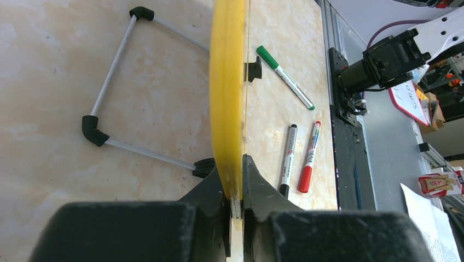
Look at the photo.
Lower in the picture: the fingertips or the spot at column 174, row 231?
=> the spot at column 174, row 231
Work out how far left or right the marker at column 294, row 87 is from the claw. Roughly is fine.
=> 10 centimetres right
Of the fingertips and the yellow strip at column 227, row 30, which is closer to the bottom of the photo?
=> the fingertips
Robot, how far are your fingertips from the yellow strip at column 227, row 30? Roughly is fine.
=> 10 centimetres
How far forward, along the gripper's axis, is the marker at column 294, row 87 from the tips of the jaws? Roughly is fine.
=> 23 centimetres
